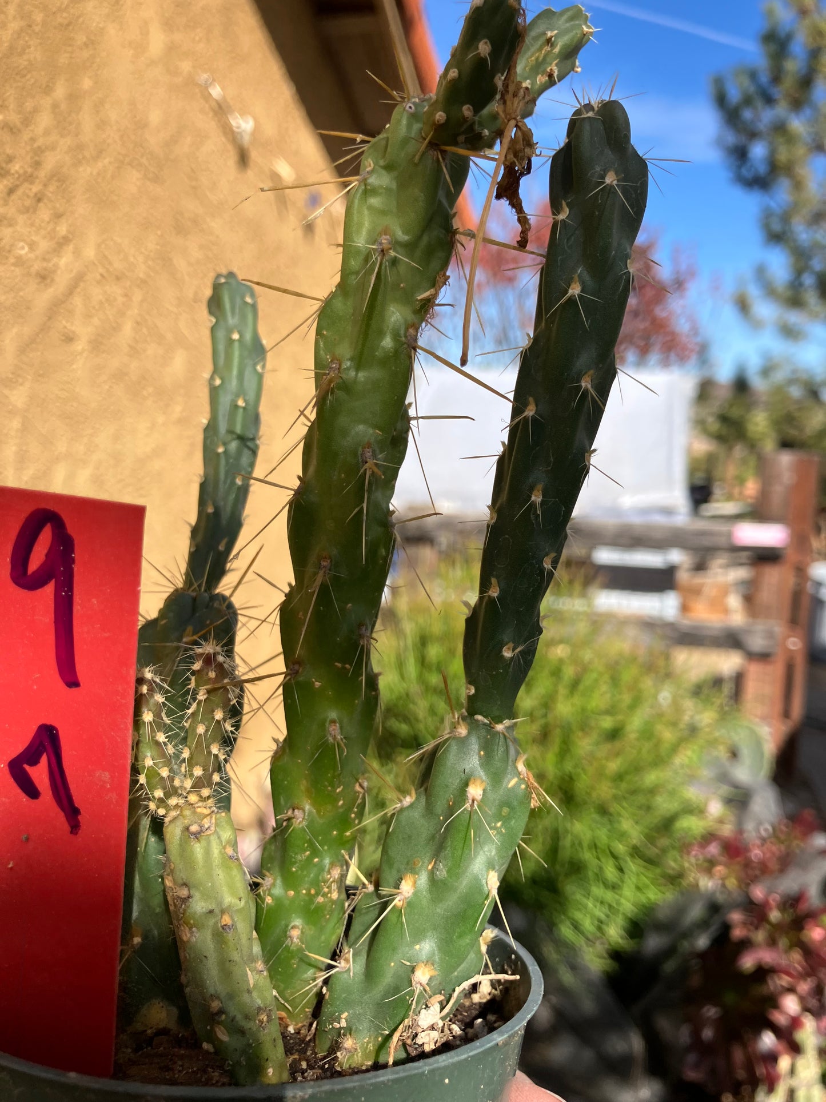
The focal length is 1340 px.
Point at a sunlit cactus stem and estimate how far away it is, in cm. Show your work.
Location: (350, 543)
Edge pixels: (284, 1013), (410, 107)
Apparent size = √((410 - 284)² + (1013 - 107)²) = 915 px
Real size ≈ 16.5 cm
Distance from the camera = focal length × real size / apparent size = 1340 × 16.5 / 915 = 24.2 cm
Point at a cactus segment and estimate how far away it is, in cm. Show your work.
Location: (503, 619)
Edge pixels: (384, 1055), (622, 109)
Apparent size = √((622 - 384)² + (1055 - 109)²) = 975 px
Real size ≈ 17.5 cm
Distance from the camera = focal length × real size / apparent size = 1340 × 17.5 / 975 = 24.1 cm
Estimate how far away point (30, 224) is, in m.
0.35
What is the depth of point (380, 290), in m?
0.24
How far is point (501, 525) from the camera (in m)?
0.24
